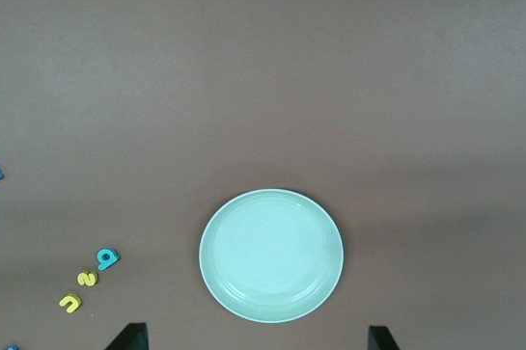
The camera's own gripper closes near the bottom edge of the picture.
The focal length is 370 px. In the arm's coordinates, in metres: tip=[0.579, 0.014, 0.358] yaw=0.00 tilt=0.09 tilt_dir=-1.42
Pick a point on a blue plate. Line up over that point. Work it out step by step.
Blue plate: at (271, 249)
Spot straight below the gripper: (271, 190)
Gap right in the image ≈ -0.002 m
Gap up in the image ≈ -0.088 m
Image right, in the arm's axes = (cos(yaw), sin(yaw)) = (cos(0.00), sin(0.00)) = (1.000, 0.000)
Image up, in the arm's axes = (-sin(yaw), cos(yaw)) = (0.000, 1.000)
Move = gap right · image right + gap up · image up = -0.002 · (1.000, 0.000) + (-0.088) · (0.000, 1.000) = (-0.002, -0.088) m
New position = tip + move = (0.579, 0.014) + (-0.002, -0.088) = (0.577, -0.074) m
Length of the move = √((-0.002)² + (-0.088)²) = 0.088 m
Already lined up (within 0.02 m)? 0.088 ≥ 0.02, so no
